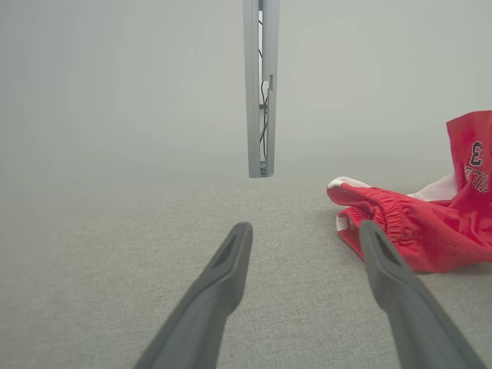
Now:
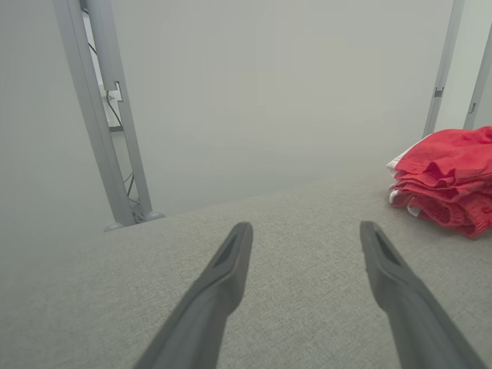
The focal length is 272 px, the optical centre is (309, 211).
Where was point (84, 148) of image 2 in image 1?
[241, 119]
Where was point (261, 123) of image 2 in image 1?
[369, 115]
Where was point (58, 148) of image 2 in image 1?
[227, 117]
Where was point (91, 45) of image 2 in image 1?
[260, 50]
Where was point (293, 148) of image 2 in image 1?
[392, 141]
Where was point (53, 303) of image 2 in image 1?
[240, 202]
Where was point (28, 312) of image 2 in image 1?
[229, 203]
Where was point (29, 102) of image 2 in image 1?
[217, 83]
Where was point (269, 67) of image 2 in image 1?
[385, 69]
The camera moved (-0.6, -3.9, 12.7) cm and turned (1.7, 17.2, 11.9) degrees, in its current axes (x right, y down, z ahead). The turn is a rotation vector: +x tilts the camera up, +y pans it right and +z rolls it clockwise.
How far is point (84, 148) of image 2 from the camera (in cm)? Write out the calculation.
Match in image 1: (241, 119)
Lens distortion: too large to triangulate
Depth by eye ≈ 45.7 cm
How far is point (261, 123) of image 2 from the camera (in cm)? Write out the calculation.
Match in image 1: (369, 115)
Lens distortion: small
With the camera's turn undone = (369, 115) rotated by (-1.7, -17.2, -11.9) degrees = (267, 123)
Shift in x = 267 − 261 = 6 px, too small to triangulate
Depth by eye ≈ 64.2 cm
